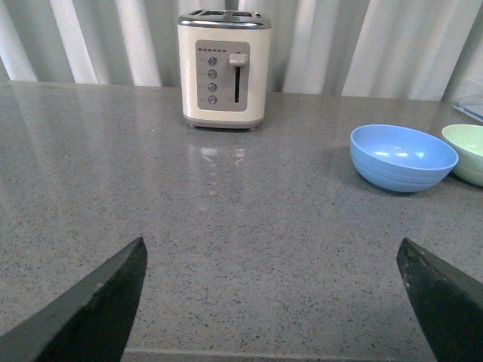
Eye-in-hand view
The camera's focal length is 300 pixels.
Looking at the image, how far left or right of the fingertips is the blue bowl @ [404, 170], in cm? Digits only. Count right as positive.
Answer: 17.9
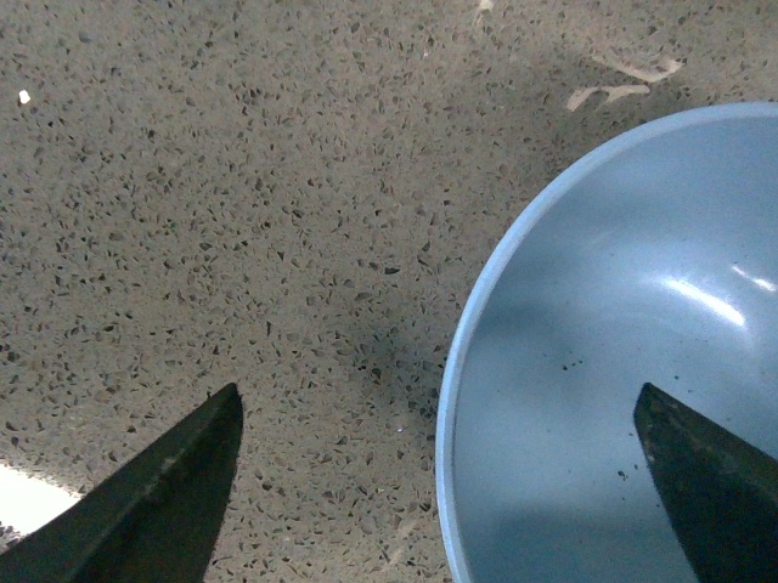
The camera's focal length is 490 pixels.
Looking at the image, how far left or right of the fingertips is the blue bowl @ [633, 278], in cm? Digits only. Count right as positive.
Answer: 6.1
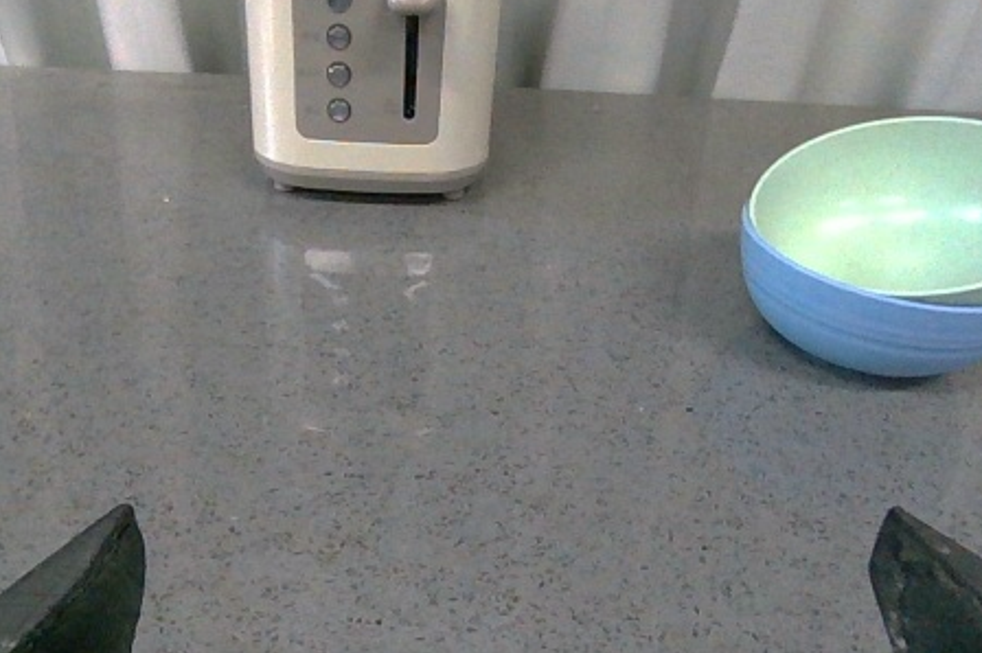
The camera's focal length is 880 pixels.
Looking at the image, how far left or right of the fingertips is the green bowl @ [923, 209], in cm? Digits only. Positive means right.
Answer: 24.1
